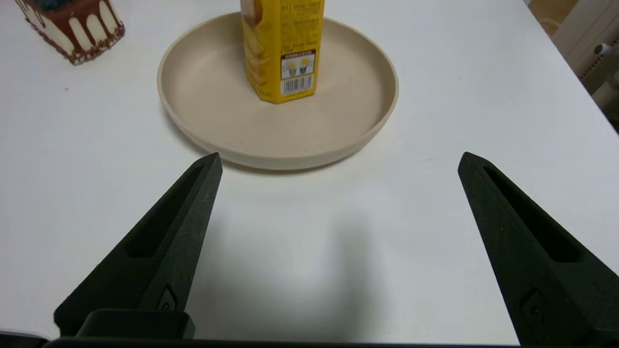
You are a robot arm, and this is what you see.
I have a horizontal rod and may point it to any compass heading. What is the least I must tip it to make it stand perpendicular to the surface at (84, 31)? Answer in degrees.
4
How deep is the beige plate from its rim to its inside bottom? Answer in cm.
3.0
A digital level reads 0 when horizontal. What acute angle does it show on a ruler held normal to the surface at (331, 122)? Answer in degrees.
86
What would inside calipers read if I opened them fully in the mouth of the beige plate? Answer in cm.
20.7
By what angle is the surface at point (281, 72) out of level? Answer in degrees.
88
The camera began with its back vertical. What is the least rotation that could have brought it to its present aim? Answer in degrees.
52
